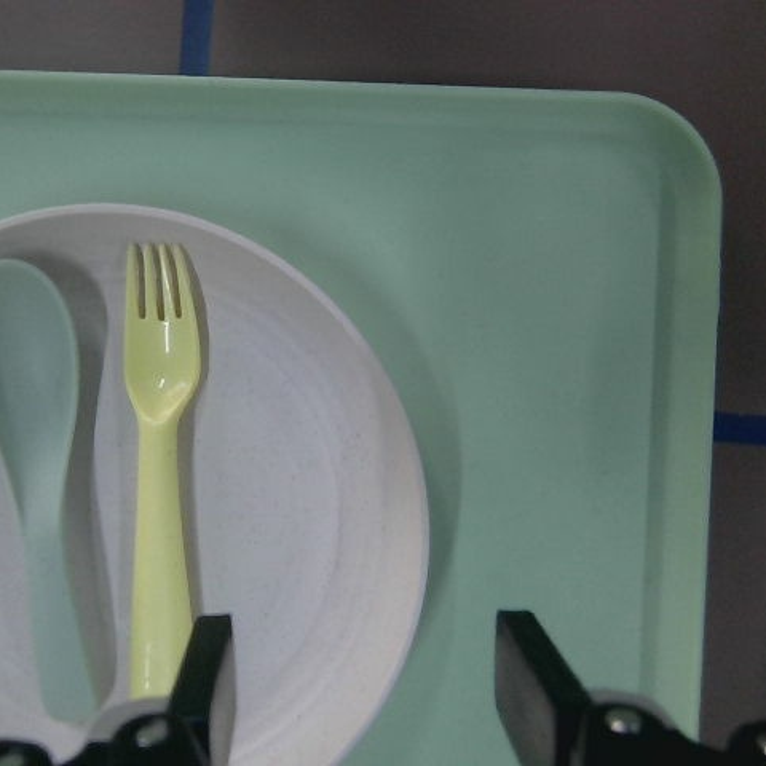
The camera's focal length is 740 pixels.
<question>What's the offset between my fingertips and the tray at (x=516, y=243), per axis of my own frame, in inches?</question>
<answer>right by 2.2 inches, up by 3.8 inches, forward by 3.9 inches</answer>
